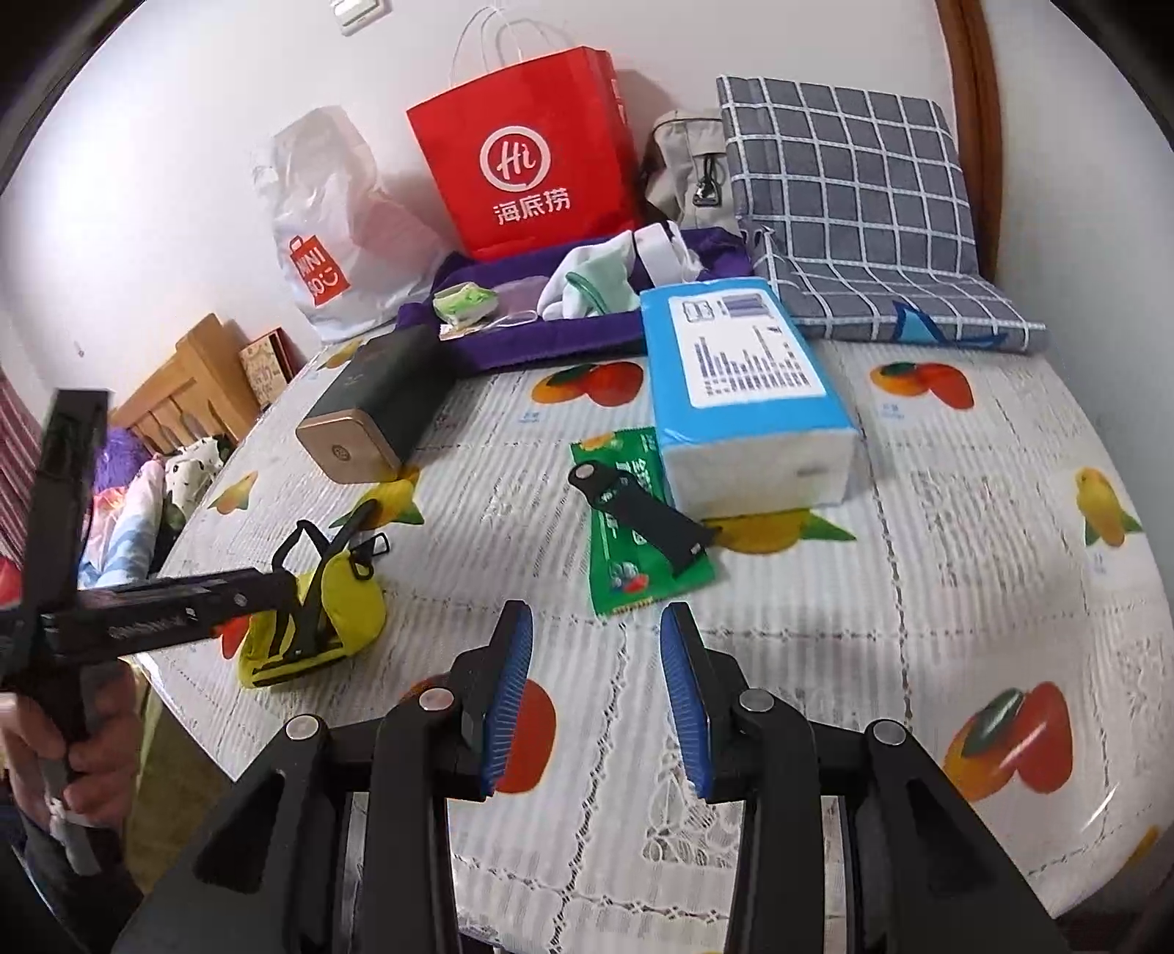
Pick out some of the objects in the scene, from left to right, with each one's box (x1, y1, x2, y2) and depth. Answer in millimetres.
yellow bag: [237, 500, 387, 688]; 209 mm
white plastic bag: [253, 106, 451, 344]; 430 mm
black box: [296, 326, 455, 484]; 271 mm
purple fabric tray: [398, 228, 752, 376]; 361 mm
red paper bag: [408, 47, 642, 261]; 396 mm
white cloth: [537, 230, 635, 320]; 392 mm
green snack packet: [571, 428, 715, 615]; 207 mm
blue and white box: [641, 278, 858, 520]; 182 mm
beige backpack: [642, 110, 739, 234]; 398 mm

